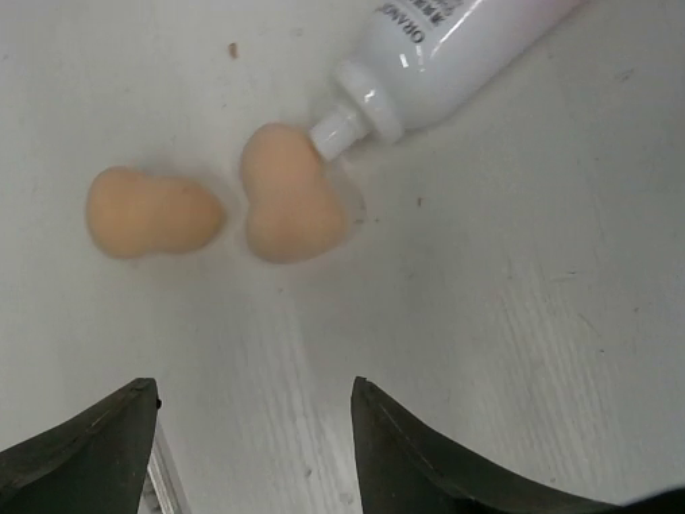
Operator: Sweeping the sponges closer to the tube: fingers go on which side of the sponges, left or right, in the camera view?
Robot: left
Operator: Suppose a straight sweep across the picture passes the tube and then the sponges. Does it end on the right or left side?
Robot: left
